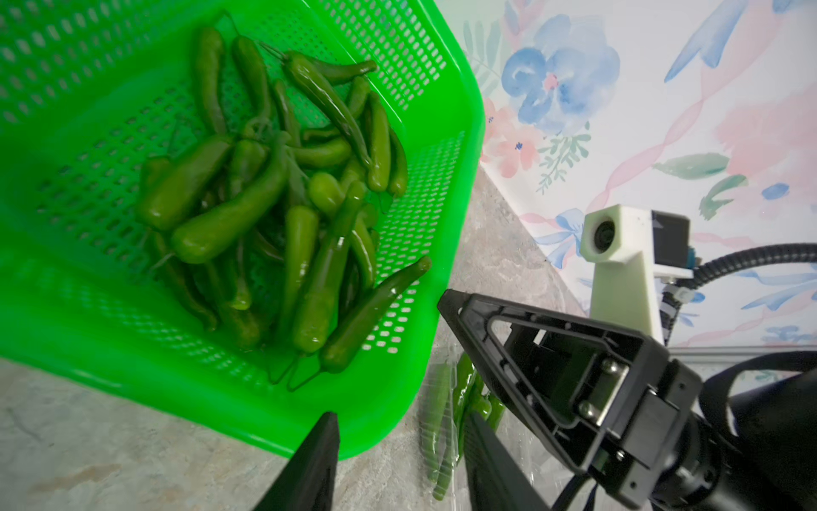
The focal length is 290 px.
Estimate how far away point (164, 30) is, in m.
0.190
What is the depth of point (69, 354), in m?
0.087
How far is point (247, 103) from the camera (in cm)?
23.2
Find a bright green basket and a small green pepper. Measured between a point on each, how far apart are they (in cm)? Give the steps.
Bright green basket: at (95, 61), depth ≈ 16.2 cm
Small green pepper: at (166, 206), depth ≈ 15.1 cm
Difference across the image ≈ 9.4 cm
Depth difference = 16.2 − 15.1 = 1.1 cm
Total distance = √(difference across the image² + depth difference²) = √(9.4² + 1.1²) = 9.5 cm
